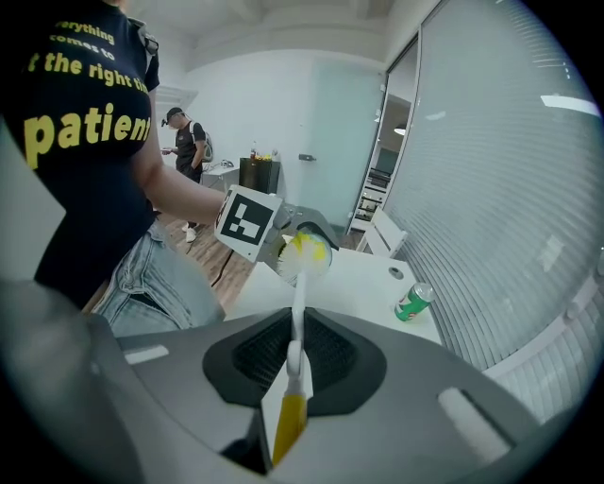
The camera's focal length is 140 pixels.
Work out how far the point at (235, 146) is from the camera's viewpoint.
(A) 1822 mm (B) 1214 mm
A
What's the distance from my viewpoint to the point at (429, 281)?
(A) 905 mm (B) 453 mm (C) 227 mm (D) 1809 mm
B
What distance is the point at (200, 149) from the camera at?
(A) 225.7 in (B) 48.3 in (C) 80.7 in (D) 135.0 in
B
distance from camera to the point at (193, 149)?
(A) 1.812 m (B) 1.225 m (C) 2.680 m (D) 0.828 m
B
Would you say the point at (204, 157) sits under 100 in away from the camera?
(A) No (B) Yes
B
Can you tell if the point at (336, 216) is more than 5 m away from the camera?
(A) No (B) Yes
A
